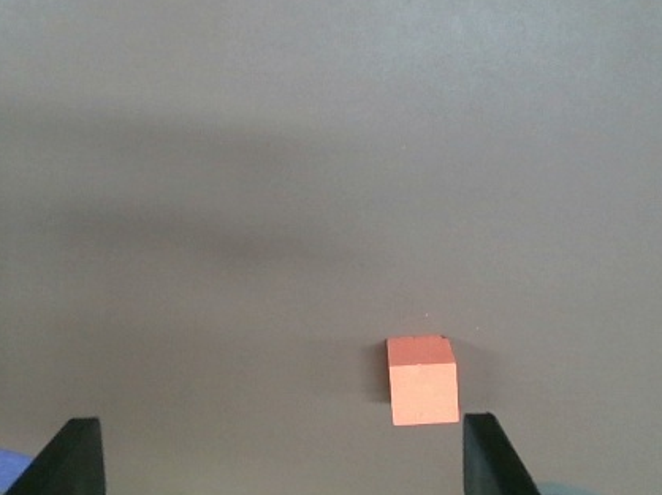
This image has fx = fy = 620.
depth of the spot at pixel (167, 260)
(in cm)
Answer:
59.7 centimeters
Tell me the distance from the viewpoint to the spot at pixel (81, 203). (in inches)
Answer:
23.0 inches
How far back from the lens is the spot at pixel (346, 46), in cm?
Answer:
53.1 centimeters
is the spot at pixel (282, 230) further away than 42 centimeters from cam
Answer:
Yes
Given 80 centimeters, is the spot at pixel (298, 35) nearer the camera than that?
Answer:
Yes
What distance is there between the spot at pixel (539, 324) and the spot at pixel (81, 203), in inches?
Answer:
18.0 inches
